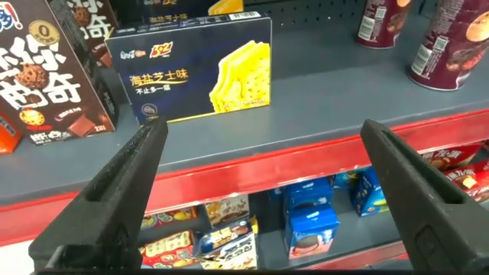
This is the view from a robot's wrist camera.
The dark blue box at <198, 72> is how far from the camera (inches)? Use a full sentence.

The camera sees the dark blue box at <198, 72> at a depth of 10.3 in.

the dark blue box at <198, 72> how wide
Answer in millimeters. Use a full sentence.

The true width of the dark blue box at <198, 72> is 103 mm.

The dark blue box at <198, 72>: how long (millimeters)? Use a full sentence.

The real-world length of the dark blue box at <198, 72> comes to approximately 155 mm.

